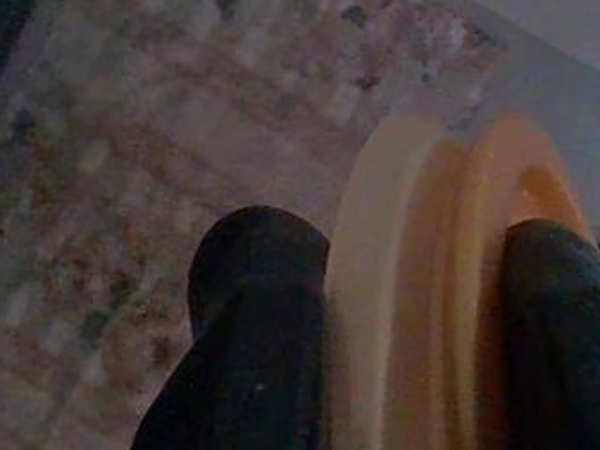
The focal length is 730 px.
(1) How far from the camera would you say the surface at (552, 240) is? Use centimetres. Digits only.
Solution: 8.4
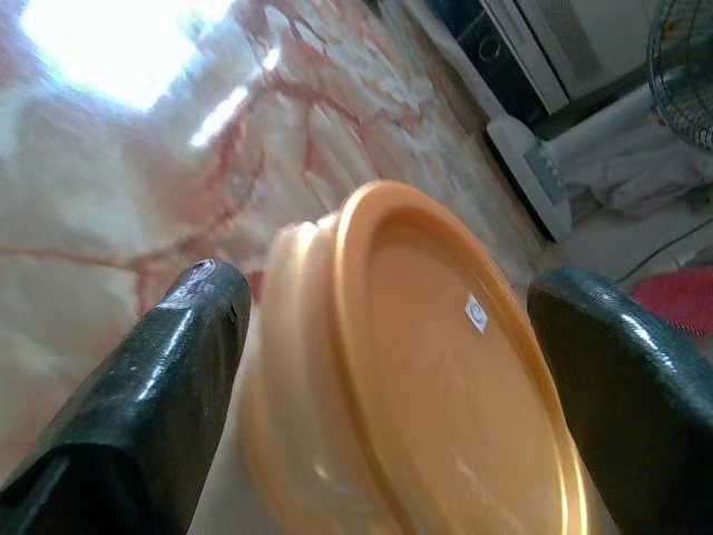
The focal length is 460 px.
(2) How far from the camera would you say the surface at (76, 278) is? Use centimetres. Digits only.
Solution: 12.0
